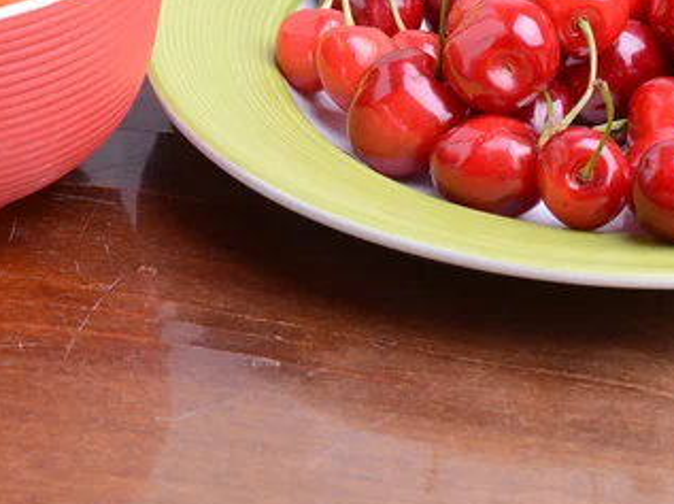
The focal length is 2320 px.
The true width of the cherry at 400,113 is 1.0 inches.
Along the camera's viewing axis, the cherry at 400,113 is 17.4 inches out.
